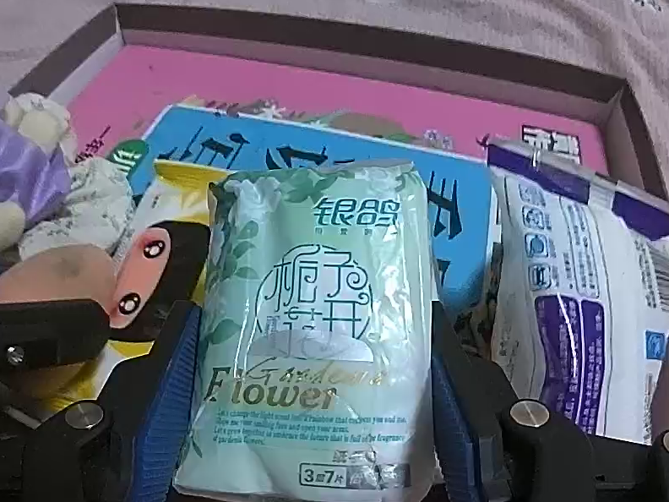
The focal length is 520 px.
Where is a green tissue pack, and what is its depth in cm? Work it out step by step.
Location: (322, 327)
Endpoints: (199, 336), (431, 336)
Span in the image = 431 - 199 = 232 px
Actual span ~ 4.7 cm
Distance from the camera = focal length * actual span / span in the image = 520 * 4.7 / 232 = 10.5 cm
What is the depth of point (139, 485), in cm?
6.7
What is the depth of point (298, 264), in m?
0.107
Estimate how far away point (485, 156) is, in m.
0.234
